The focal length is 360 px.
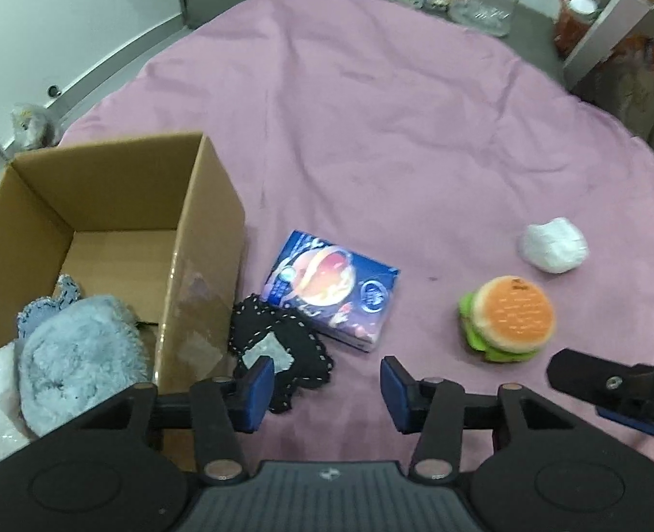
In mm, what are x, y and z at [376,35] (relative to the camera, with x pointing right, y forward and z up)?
(58, 363, 275)

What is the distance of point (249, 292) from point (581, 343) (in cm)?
23.6

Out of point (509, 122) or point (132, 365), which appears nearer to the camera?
point (132, 365)

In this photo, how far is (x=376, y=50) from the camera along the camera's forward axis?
348mm

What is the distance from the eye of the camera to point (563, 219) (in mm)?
233

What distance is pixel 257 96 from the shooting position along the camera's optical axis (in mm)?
307

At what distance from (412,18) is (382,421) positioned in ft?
1.538

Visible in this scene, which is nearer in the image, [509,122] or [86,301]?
[86,301]

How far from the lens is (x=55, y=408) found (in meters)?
0.127

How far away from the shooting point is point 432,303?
0.223 m

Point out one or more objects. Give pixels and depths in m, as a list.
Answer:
- blue printed carton (330, 292): 0.207 m
- open brown cardboard box (207, 227): 0.166 m
- pink cloth-covered table (405, 125): 0.298 m

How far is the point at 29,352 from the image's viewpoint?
13.7 cm

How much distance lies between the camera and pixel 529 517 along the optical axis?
4.1 centimetres

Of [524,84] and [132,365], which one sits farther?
[524,84]

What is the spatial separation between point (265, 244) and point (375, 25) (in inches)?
12.96

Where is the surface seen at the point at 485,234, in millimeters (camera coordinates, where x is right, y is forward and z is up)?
(119, 251, 24)

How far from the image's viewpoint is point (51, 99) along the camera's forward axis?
0.886 metres

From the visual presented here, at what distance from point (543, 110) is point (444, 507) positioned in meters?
0.419
